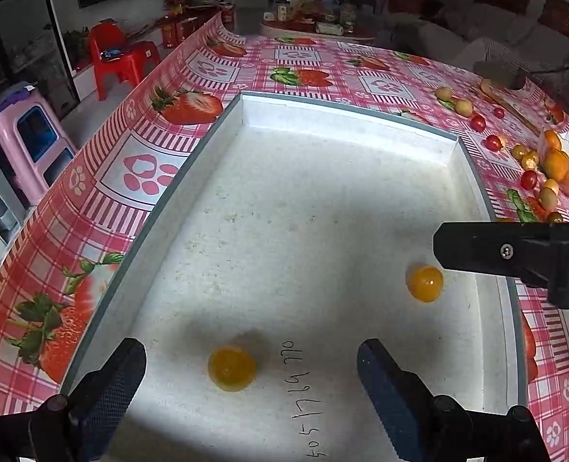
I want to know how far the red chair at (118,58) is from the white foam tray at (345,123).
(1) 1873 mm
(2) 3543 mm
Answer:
(1)
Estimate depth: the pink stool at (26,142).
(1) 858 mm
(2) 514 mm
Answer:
(1)
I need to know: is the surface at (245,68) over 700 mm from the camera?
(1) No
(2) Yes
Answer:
(1)
